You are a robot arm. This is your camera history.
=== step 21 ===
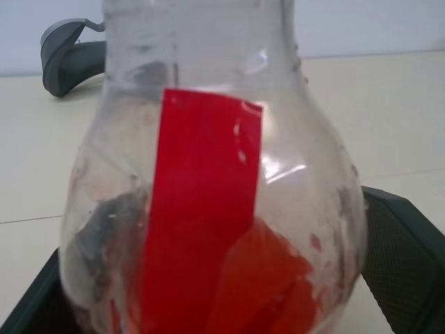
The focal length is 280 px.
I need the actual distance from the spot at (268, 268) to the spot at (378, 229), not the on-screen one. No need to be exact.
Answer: about 0.03 metres
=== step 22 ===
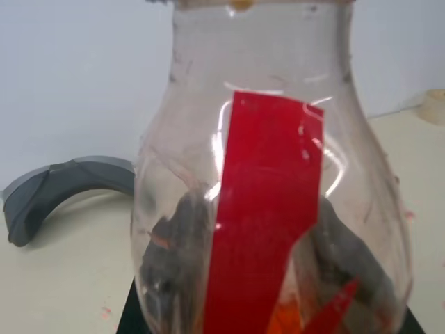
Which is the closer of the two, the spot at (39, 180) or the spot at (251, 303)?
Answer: the spot at (251, 303)
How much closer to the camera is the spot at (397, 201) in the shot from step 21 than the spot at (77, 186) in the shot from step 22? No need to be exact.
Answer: 0.31 metres
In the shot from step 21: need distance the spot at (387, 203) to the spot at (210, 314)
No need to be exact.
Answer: about 0.05 metres
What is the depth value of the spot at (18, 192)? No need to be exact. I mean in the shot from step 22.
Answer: about 0.34 metres
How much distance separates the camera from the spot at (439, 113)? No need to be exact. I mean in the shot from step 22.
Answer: about 0.54 metres
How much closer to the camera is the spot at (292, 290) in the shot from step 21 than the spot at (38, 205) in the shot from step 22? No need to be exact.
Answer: 0.27 metres
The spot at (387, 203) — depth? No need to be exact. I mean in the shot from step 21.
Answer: about 0.07 metres
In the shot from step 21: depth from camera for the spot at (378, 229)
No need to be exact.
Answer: about 0.07 metres
